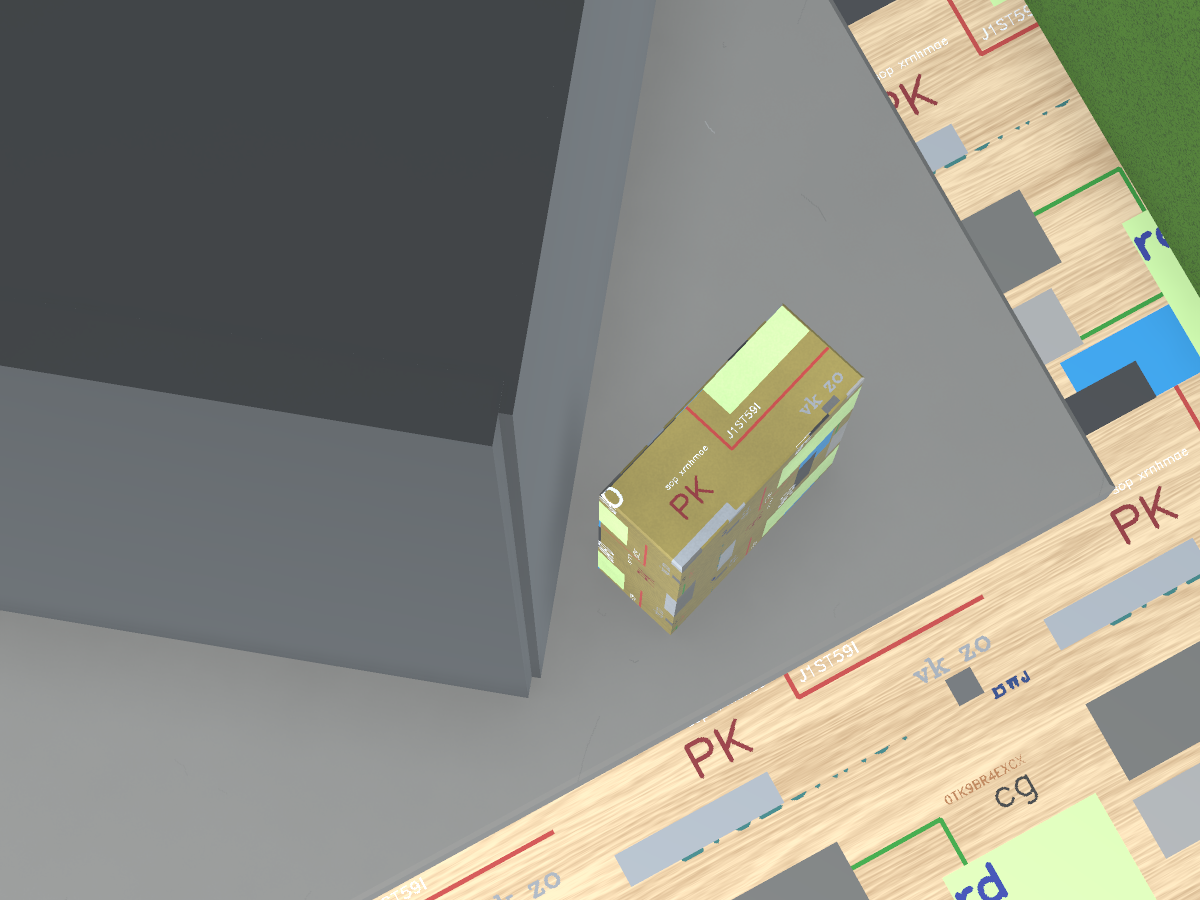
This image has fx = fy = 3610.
Depth check: is the box seen at (x=725, y=468) in front of pixel (x=77, y=166) from the camera's point of view? -> no
Depth check: is pixel (x=49, y=461) in front of pixel (x=442, y=656) from the camera's point of view? -> yes
Depth check: is pixel (x=706, y=566) in front of pixel (x=1087, y=263) from the camera's point of view? -> yes
From the camera, how far is pixel (x=804, y=270)? In m, please. -> 1.44 m
